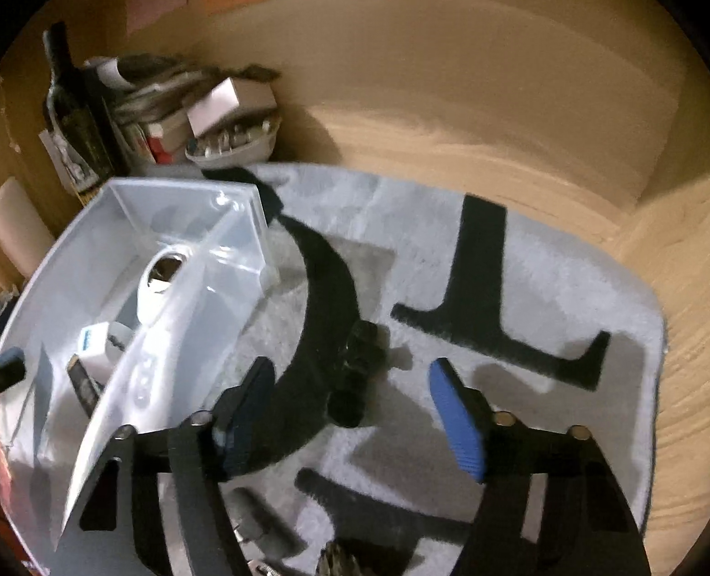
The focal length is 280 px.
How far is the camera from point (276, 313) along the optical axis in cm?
17.3

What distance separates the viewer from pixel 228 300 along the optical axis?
149 millimetres

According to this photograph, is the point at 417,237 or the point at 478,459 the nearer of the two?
the point at 478,459

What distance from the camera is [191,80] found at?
20.3cm

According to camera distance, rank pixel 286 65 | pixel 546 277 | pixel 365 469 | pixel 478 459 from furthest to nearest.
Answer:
1. pixel 286 65
2. pixel 546 277
3. pixel 365 469
4. pixel 478 459

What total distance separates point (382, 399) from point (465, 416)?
73 millimetres

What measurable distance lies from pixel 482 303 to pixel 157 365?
0.206 metres

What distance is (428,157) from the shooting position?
0.272 m

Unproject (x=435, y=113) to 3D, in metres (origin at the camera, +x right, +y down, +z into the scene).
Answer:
(0.080, -0.173, 0.232)

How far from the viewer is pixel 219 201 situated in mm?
137

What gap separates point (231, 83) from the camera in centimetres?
19.6

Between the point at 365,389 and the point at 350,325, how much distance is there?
43 mm

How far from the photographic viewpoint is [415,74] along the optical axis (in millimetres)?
206

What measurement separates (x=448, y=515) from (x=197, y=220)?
22.7cm

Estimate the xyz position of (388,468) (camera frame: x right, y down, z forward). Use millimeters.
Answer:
(17, 91, 120)

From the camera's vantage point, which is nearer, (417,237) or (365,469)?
(365,469)

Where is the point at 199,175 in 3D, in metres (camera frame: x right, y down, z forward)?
(-0.157, -0.116, 0.238)

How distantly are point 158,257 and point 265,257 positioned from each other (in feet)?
0.244

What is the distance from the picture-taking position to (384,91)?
0.756ft

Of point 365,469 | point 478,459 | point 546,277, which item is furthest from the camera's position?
point 546,277

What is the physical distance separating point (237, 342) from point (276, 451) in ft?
0.230

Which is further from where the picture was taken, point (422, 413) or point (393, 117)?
point (393, 117)

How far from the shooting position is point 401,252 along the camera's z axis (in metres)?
0.201
